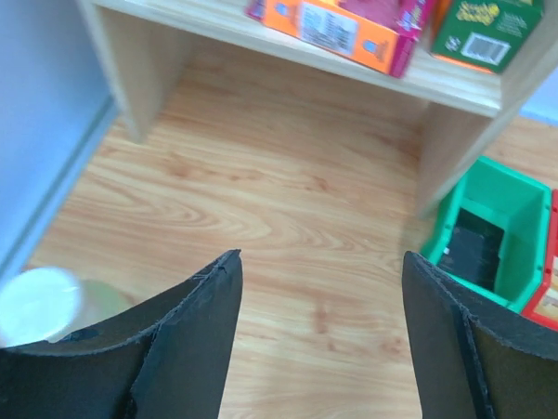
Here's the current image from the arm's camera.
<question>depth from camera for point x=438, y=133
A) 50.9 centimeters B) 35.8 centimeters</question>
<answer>A</answer>
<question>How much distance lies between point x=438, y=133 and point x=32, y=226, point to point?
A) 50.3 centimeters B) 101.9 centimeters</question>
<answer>A</answer>
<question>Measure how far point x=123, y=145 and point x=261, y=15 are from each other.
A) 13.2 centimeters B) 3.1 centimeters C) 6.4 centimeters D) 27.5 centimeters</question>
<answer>D</answer>
